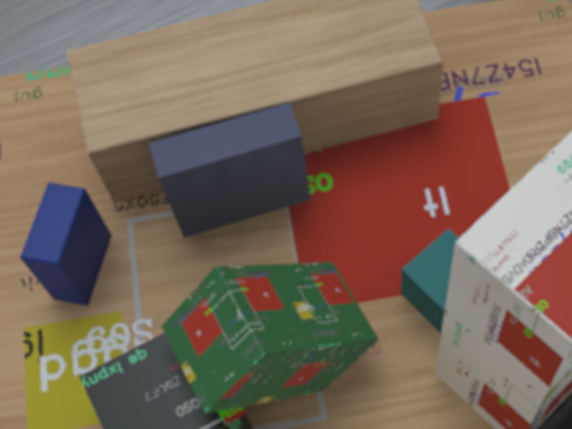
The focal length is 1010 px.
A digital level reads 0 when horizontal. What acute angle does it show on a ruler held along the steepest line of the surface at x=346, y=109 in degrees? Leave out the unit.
90

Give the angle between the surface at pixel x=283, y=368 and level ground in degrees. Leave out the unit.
90

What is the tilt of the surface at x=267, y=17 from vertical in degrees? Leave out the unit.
90

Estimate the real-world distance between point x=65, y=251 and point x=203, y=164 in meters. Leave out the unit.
0.080

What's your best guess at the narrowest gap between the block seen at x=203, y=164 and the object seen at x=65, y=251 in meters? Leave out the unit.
0.037

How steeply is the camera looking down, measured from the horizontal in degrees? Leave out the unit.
63

